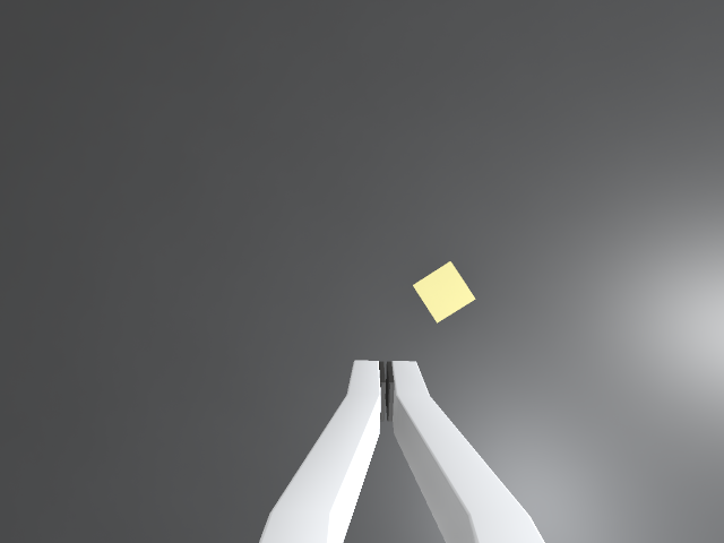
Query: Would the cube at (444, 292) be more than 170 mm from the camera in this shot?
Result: Yes
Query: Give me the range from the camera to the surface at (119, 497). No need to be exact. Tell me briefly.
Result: About 321 mm from the camera.
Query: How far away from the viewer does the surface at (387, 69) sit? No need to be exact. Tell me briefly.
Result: Maybe 295 mm.
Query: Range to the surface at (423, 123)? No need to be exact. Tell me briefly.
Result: Roughly 290 mm from the viewpoint.
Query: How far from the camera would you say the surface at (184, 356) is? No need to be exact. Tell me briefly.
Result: Roughly 315 mm.
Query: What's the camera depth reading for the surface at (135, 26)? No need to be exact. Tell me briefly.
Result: Approximately 330 mm.
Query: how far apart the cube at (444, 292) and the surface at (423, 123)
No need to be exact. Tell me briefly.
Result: Straight line: 114 mm.
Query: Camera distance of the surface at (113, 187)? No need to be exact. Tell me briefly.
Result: It's roughly 329 mm from the lens.
